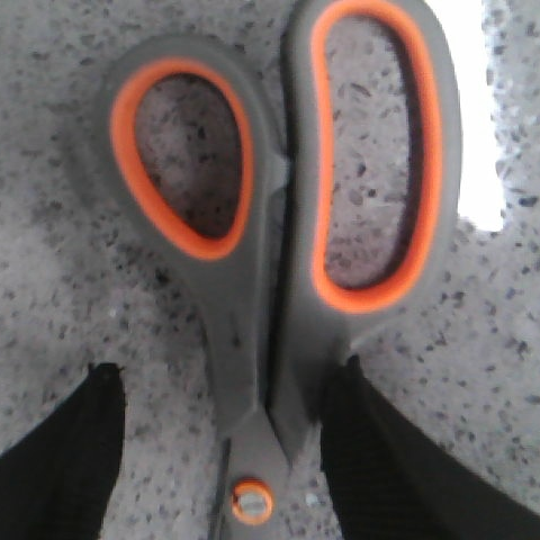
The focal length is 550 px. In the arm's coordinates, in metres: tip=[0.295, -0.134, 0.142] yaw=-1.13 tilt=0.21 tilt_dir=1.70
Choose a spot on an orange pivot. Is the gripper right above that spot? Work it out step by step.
Orange pivot: at (251, 500)
Going straight down, the gripper lands at: (236, 372)
Error right in the image ≈ 0.006 m
Error up in the image ≈ -0.033 m
Image right, in the arm's axes = (cos(yaw), sin(yaw)) = (cos(-1.13), sin(-1.13)) = (0.427, -0.904)
Image up, in the arm's axes = (-sin(yaw), cos(yaw)) = (0.904, 0.427)
Move = error right × image right + error up × image up = 0.006 × (0.427, -0.904) + (-0.033) × (0.904, 0.427) = (-0.027, -0.020) m
New position = tip + move = (0.295, -0.134) + (-0.027, -0.020) = (0.268, -0.154) m
Length of the move = √((-0.027)² + (-0.020)²) = 0.034 m
Lined up (within 0.02 m)? 0.034 ≥ 0.02, so no
